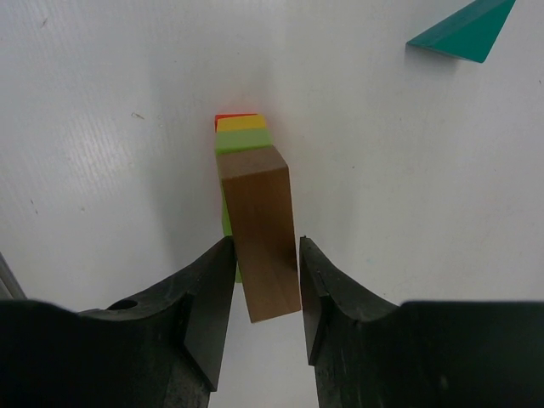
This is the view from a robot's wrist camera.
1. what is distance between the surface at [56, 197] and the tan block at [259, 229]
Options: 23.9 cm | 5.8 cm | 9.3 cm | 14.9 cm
14.9 cm
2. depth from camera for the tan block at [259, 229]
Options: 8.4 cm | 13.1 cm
13.1 cm
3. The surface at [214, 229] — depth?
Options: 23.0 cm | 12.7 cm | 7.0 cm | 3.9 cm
23.0 cm
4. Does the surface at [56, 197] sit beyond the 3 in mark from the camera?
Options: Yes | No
Yes
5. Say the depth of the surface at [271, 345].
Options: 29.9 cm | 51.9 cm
29.9 cm
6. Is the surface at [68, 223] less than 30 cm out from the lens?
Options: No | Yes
Yes
